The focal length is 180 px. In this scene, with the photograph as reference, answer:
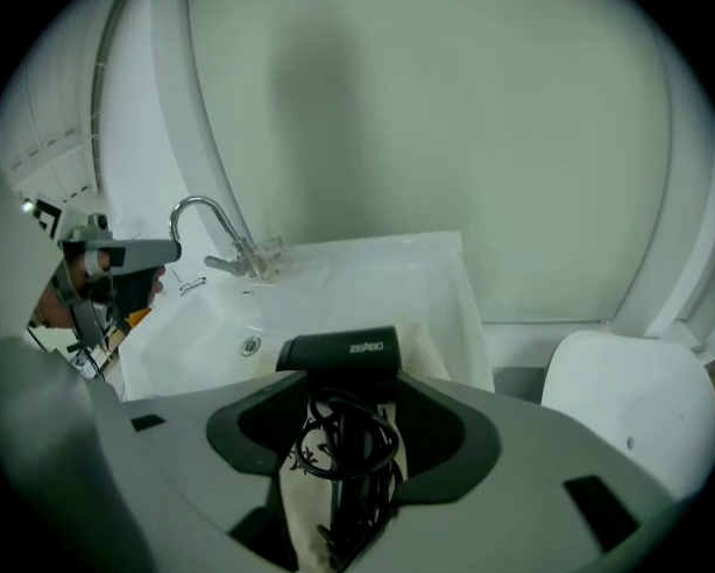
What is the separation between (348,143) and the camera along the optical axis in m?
0.368

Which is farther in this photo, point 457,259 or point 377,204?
point 377,204

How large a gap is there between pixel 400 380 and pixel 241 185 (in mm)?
766

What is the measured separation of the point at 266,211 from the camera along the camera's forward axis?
1.872 ft

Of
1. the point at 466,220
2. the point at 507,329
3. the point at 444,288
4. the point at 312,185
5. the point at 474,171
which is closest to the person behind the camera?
the point at 444,288

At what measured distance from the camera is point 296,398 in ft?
0.253

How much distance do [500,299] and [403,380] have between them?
2.014 ft

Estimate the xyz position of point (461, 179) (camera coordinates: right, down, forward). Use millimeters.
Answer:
(247, -252, 344)

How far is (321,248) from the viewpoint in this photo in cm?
42.4

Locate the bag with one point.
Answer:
(298, 493)

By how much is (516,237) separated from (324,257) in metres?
0.515

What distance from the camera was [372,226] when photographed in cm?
49.2

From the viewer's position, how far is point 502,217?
0.358 metres

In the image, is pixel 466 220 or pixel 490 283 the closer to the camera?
pixel 466 220

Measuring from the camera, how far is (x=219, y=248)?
1.867ft

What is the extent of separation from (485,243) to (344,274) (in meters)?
0.391

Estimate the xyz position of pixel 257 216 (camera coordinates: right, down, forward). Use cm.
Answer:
(-38.1, -27.2, 59.5)

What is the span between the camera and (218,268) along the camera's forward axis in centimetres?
35.5
